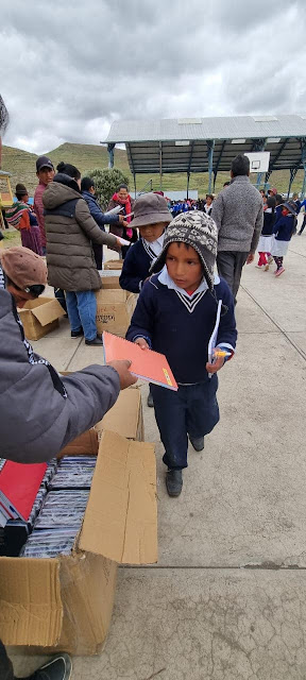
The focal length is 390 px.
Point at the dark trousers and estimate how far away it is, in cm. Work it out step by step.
Location: (184, 418)
Edge pixels: (165, 464), (215, 374)
Apparent size = sqrt((215 - 165)**2 + (464 - 374)**2) = 103 px
True size ~ 43.6 cm
Depth = focal length * true size / apparent size = 390 * 43.6 / 103 = 165.1 cm
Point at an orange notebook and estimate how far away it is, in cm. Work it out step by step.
Location: (139, 360)
Edge pixels: (103, 338), (176, 384)
Apparent size = sqrt((176 - 103)**2 + (384 - 338)**2) = 86 px
True size ~ 26.8 cm
Depth = focal length * true size / apparent size = 390 * 26.8 / 86 = 121.5 cm
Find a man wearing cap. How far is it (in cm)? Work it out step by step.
Location: (44, 182)
Edge pixels: (44, 156), (44, 254)
Apparent size = 254 - 156 = 98 px
True size ~ 84.2 cm
Depth = focal length * true size / apparent size = 390 * 84.2 / 98 = 335.1 cm
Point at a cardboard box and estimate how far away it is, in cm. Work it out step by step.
Location: (114, 423)
Edge pixels: (58, 457), (141, 403)
Apparent size = sqrt((141 - 58)**2 + (457 - 403)**2) = 99 px
True size ~ 40.9 cm
Depth = focal length * true size / apparent size = 390 * 40.9 / 99 = 161.1 cm
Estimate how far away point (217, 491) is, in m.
1.73
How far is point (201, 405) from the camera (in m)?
1.65
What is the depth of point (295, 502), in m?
1.66
